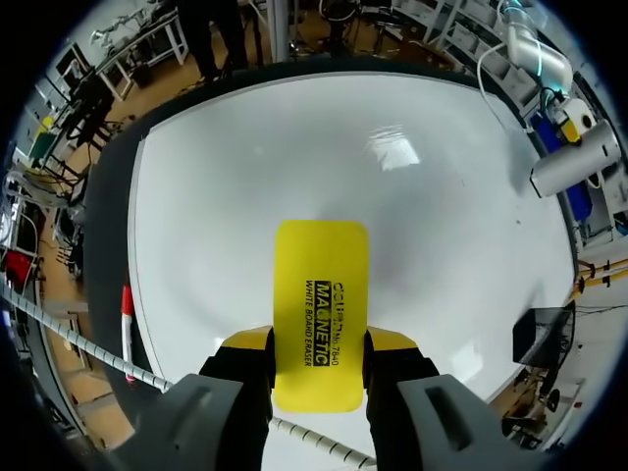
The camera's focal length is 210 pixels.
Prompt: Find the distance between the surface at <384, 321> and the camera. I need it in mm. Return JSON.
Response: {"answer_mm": 184}

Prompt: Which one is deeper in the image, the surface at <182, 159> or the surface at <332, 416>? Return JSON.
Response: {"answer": "surface at <182, 159>"}

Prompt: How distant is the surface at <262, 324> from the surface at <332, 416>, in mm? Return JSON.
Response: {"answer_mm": 126}

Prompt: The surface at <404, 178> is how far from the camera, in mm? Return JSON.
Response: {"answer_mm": 219}

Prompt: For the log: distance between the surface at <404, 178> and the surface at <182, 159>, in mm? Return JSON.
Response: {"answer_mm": 284}

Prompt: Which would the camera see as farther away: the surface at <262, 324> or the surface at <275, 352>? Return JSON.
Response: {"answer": "surface at <262, 324>"}

